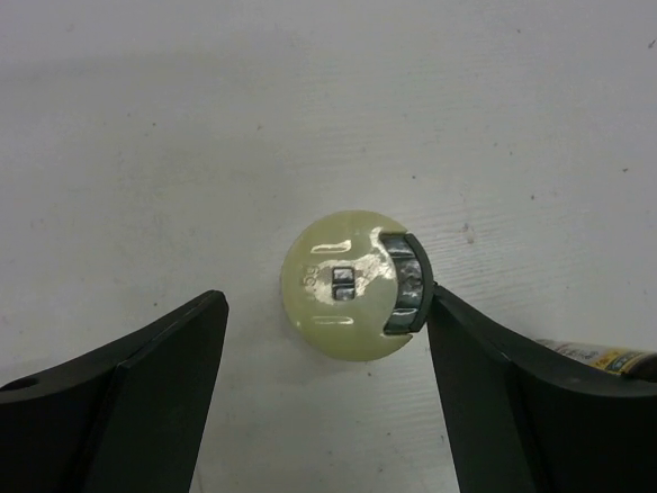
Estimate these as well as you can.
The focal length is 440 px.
Please give distance of point (x=263, y=73) from the yellow-capped cream bottle located at (x=348, y=285). I need it in meters. about 0.180 meters
What's the 3D distance point (x=146, y=342) to point (x=396, y=130), in meters? about 0.201 meters
As seen in the photo, which lies farther from the camera: point (x=146, y=342) or the yellow-capped cream bottle located at (x=348, y=285)? the yellow-capped cream bottle located at (x=348, y=285)
